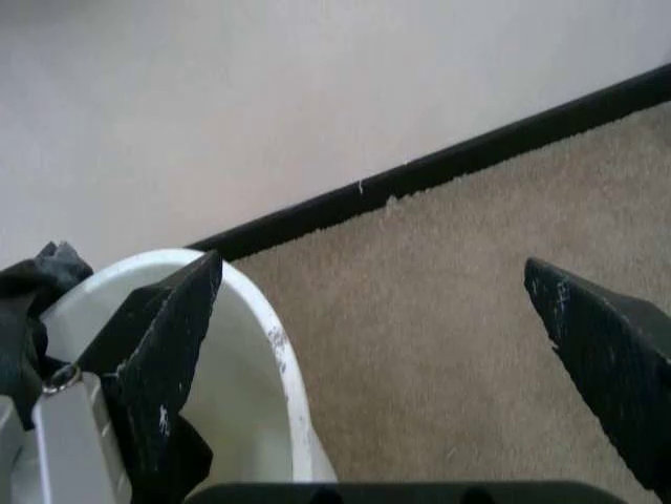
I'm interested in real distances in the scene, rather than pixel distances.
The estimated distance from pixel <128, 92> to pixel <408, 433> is 45 centimeters.
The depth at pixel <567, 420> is 38 centimeters.
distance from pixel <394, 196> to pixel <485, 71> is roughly 19 centimeters
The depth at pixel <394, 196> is 57 centimeters.
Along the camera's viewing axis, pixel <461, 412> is 41 centimeters out.
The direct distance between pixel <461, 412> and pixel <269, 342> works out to 30 centimeters.
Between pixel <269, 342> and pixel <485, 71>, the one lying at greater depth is pixel <485, 71>.
